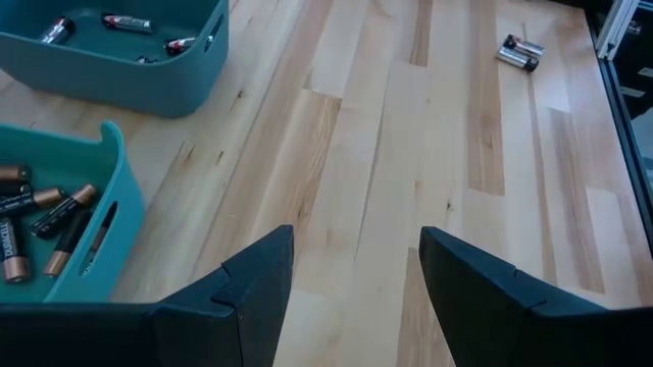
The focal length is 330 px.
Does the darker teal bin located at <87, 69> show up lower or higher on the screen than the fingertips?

Higher.

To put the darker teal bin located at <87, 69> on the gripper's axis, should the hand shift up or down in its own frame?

Up.

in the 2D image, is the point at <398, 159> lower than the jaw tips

No.

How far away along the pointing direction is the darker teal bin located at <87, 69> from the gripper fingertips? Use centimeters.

18cm.

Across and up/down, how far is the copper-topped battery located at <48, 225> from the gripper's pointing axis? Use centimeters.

Left 22cm, down 5cm.

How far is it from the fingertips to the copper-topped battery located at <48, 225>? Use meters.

0.25m.

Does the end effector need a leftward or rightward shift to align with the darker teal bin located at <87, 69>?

Left.

